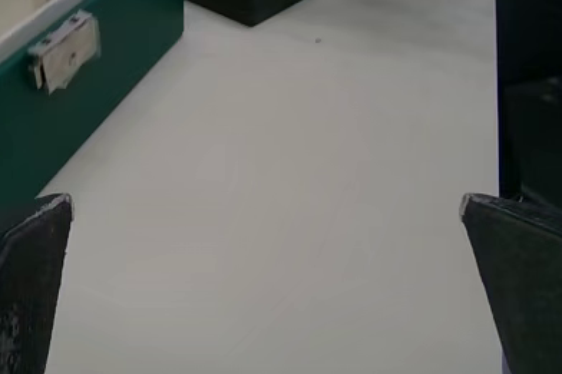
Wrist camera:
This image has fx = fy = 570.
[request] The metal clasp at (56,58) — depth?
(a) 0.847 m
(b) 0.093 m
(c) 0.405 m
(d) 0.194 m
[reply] (d) 0.194 m
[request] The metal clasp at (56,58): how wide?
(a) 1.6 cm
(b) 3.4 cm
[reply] (a) 1.6 cm
